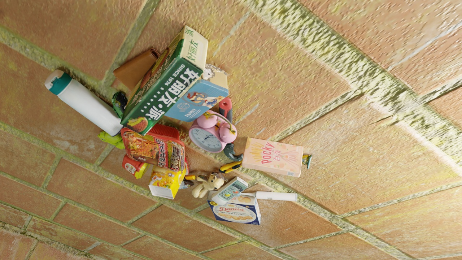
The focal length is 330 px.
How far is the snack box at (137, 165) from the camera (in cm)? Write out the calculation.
Edge pixels: (122, 161), (145, 171)
Real size across the view ≈ 8.4 cm
Apparent size = sqrt((145 - 122)^2 + (171 - 161)^2) = 25 px
Depth = focal length * real size / apparent size = 330 * 8.4 / 25 = 110.9 cm
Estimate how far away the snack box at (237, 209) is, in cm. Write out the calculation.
Edge pixels: (208, 203), (259, 210)
Real size across the view ≈ 19.9 cm
Apparent size = sqrt((259 - 208)^2 + (210 - 203)^2) = 51 px
Depth = focal length * real size / apparent size = 330 * 19.9 / 51 = 128.8 cm
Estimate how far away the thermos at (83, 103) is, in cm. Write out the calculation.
Edge pixels: (49, 75), (120, 129)
Real size across the view ≈ 24.4 cm
Apparent size = sqrt((120 - 49)^2 + (129 - 75)^2) = 89 px
Depth = focal length * real size / apparent size = 330 * 24.4 / 89 = 90.5 cm
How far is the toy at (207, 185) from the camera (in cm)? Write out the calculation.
Edge pixels: (191, 193), (223, 175)
Real size across the view ≈ 12.4 cm
Apparent size = sqrt((223 - 191)^2 + (193 - 175)^2) = 37 px
Depth = focal length * real size / apparent size = 330 * 12.4 / 37 = 110.6 cm
